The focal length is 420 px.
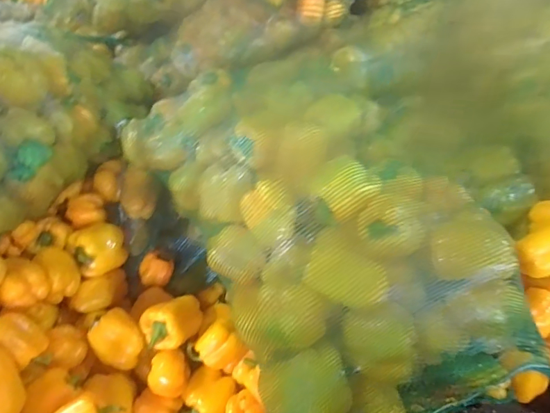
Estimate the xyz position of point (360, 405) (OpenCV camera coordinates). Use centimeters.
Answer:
(11.8, 27.4, 58.7)

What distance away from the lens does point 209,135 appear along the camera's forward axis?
760 millimetres

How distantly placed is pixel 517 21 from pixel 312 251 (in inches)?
30.90

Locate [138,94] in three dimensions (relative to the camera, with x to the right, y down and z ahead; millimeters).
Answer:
(-337, -277, 1047)

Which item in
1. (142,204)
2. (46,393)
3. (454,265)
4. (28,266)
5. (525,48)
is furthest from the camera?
(525,48)

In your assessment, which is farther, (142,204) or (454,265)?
(142,204)

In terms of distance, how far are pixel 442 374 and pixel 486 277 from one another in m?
0.16

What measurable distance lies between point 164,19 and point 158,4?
49 millimetres

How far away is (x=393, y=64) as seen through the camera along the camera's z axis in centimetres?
104.9

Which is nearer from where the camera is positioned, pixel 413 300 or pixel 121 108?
pixel 413 300

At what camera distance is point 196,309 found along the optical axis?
790 millimetres

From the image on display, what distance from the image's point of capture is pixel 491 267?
577 millimetres

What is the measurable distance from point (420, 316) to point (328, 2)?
75.6 cm

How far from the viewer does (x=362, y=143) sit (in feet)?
2.49

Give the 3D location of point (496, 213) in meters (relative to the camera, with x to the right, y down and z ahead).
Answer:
(0.445, 0.013, 0.855)

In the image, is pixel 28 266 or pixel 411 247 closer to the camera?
pixel 411 247

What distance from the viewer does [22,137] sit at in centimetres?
69.7

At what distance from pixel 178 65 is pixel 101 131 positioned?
33.0 cm

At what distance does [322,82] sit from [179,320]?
1.662 feet

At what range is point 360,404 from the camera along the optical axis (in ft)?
1.93

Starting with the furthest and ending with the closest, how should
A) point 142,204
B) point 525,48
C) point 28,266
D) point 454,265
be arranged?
point 525,48 > point 142,204 > point 28,266 > point 454,265

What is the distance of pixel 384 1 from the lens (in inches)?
45.98

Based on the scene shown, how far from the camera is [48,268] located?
0.78 metres
